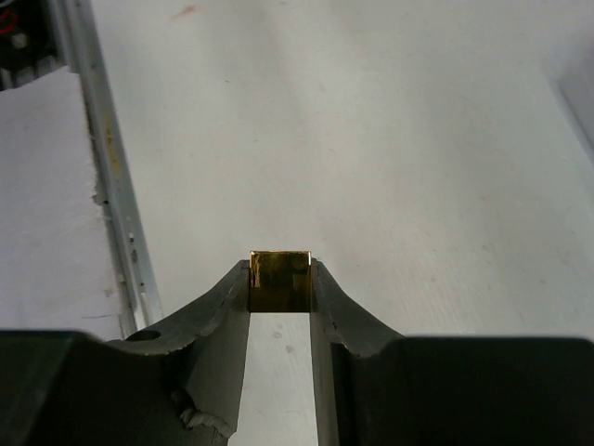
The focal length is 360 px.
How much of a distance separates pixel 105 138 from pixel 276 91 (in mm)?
192

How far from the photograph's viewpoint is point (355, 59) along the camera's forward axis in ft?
1.095

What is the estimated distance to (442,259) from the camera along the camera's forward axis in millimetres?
293

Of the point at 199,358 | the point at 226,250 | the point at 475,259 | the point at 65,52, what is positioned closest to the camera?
the point at 199,358

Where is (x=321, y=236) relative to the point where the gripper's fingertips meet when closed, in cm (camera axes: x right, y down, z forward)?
(2.7, -1.0, 16.7)

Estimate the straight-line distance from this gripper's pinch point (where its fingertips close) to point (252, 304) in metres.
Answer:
0.022

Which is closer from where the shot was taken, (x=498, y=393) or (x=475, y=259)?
(x=498, y=393)

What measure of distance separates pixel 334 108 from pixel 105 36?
0.912ft

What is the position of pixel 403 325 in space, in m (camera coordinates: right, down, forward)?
(0.085, 0.078, 0.292)

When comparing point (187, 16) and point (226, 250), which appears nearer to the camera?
point (226, 250)

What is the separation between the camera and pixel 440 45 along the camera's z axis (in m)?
0.319

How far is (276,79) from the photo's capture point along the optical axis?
1.142ft

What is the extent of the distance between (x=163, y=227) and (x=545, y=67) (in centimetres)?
36.3

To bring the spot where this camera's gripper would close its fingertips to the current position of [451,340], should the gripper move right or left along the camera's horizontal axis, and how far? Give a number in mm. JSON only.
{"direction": "right", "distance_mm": 21}

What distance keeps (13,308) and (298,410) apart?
314mm

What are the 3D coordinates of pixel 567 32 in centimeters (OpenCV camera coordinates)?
(22.3, -16.2, 29.7)

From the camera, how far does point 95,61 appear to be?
1.321 feet

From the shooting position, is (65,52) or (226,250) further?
(65,52)

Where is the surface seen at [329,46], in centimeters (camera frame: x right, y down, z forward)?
(3.1, -17.1, 34.1)

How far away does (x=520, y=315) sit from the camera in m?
0.275

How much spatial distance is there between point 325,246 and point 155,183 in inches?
7.14

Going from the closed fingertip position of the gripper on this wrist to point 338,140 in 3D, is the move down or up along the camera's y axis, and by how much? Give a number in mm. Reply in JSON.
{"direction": "up", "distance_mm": 95}

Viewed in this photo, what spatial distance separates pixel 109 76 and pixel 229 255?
0.806 ft

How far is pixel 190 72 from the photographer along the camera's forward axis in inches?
14.56

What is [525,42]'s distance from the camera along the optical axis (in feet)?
0.994

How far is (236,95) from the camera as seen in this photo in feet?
1.164

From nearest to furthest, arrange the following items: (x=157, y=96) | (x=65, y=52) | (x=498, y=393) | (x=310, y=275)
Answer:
(x=498, y=393)
(x=310, y=275)
(x=157, y=96)
(x=65, y=52)
